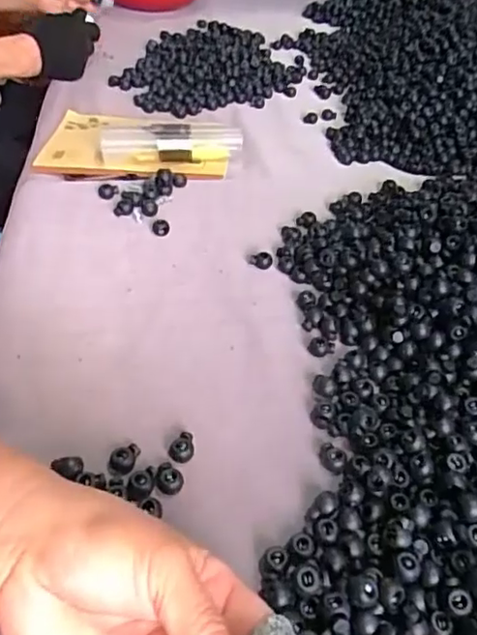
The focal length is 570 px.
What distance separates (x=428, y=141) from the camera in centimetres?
70.6

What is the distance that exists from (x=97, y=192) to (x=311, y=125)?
338 millimetres

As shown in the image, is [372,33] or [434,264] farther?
[372,33]

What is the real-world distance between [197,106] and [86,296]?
40.7 centimetres

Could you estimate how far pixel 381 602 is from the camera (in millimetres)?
301

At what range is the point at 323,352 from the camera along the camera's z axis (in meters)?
0.441

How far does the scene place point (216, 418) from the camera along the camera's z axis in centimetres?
39.8

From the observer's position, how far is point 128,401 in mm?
405

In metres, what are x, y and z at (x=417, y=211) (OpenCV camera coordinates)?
(0.155, -0.092, 0.489)

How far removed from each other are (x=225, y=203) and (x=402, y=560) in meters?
0.390

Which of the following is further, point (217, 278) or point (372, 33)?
point (372, 33)

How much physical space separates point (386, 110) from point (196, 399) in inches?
20.33

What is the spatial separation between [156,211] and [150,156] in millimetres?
107

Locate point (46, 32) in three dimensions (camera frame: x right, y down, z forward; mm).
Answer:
(-292, -435, 884)

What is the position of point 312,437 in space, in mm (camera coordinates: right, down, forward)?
(50, 82, 389)

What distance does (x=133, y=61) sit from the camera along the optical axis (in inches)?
35.74

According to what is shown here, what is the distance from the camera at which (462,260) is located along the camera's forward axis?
439 millimetres

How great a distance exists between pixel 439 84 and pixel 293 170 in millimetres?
250

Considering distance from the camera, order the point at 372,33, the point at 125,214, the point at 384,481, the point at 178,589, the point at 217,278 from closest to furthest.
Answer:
the point at 178,589 → the point at 384,481 → the point at 217,278 → the point at 125,214 → the point at 372,33

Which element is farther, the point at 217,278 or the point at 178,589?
the point at 217,278

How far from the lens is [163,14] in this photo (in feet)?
3.531

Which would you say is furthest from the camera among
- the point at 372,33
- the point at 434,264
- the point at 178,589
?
the point at 372,33

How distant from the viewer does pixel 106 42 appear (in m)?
0.927
